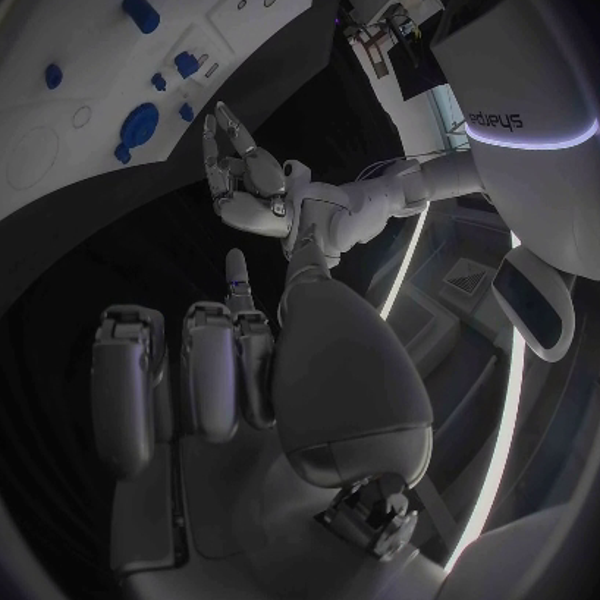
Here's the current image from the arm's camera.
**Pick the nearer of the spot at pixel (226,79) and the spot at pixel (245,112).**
The spot at pixel (226,79), it seems.

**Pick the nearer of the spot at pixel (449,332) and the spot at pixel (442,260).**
The spot at pixel (449,332), it seems.

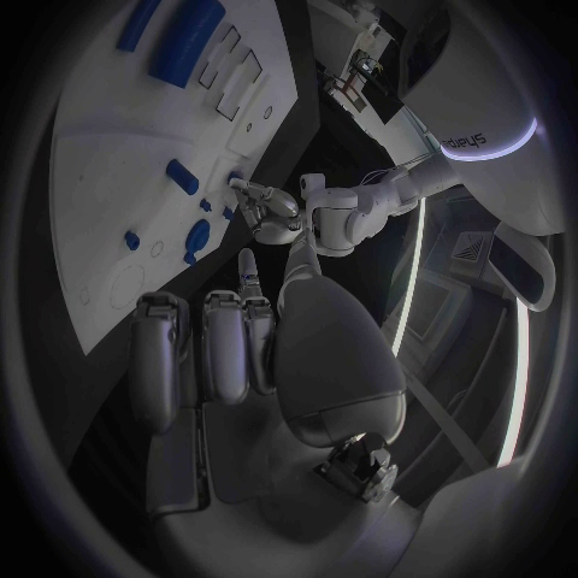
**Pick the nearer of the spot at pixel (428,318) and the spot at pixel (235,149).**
The spot at pixel (235,149), it seems.

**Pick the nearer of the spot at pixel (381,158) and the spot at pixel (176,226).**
The spot at pixel (176,226), it seems.

